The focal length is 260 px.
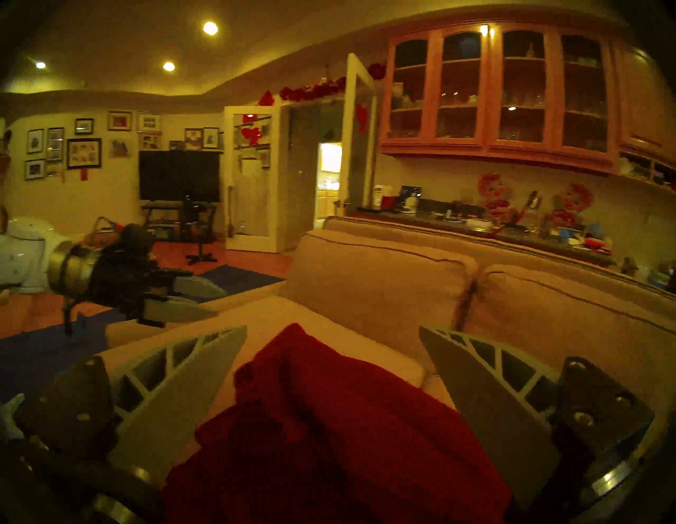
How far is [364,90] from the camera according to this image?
82.69 inches

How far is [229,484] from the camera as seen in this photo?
238mm

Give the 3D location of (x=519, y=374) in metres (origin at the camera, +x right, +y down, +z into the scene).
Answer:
(0.054, 0.033, 0.066)

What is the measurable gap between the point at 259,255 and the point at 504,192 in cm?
299.9

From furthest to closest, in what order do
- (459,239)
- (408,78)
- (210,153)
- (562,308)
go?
(210,153) > (408,78) > (459,239) > (562,308)

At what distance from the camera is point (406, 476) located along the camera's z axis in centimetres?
18.5

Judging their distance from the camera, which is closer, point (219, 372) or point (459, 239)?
point (219, 372)

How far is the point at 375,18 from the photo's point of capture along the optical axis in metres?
1.780

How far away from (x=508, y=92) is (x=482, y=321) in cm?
175.6

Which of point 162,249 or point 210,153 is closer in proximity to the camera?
point 162,249

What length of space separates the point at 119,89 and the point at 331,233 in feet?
14.971

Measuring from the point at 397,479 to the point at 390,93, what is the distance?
8.024ft

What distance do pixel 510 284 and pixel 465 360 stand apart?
636 mm

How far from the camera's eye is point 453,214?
6.905 ft

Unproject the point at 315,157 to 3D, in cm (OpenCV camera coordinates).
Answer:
(-26.7, -157.2, 389.1)

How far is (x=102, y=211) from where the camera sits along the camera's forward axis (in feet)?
11.939

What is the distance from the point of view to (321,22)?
2122 millimetres

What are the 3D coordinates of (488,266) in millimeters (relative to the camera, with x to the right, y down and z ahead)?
(464, 21, 735)

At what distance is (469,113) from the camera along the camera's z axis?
5.496ft

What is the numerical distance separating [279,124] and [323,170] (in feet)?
3.259

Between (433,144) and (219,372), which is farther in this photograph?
(433,144)

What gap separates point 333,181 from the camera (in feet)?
13.273

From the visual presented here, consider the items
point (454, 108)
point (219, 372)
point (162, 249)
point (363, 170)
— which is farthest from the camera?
point (162, 249)
